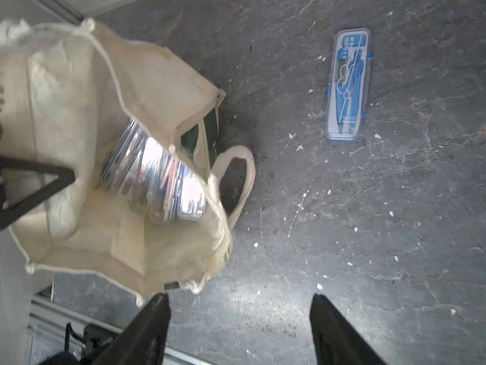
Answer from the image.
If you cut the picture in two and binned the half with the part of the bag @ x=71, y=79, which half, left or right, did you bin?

Left

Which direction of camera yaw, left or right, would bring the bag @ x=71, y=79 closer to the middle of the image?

Left

